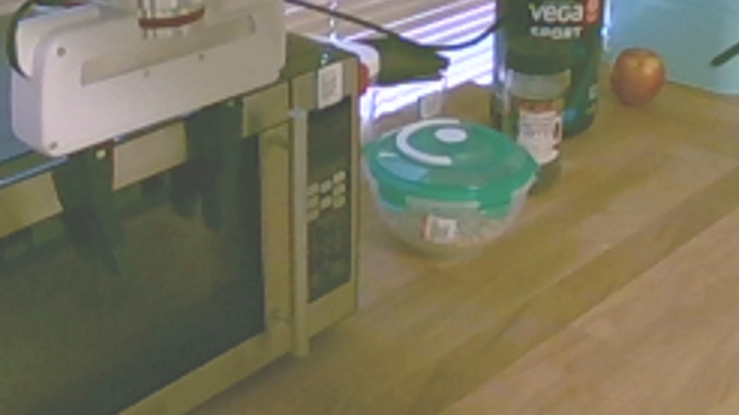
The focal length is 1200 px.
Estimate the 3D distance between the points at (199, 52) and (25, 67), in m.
0.120
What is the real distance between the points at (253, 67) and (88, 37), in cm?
14.0
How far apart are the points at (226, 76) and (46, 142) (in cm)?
14.0
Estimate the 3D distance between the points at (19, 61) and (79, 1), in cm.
5.1
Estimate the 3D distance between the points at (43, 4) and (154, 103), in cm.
10.0
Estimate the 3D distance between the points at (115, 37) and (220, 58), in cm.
8.9
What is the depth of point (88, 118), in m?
0.710
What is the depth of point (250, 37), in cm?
78.9
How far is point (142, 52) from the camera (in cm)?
72.9
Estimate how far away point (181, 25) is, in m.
0.725
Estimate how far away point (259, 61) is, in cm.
80.1
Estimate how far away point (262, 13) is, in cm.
78.9
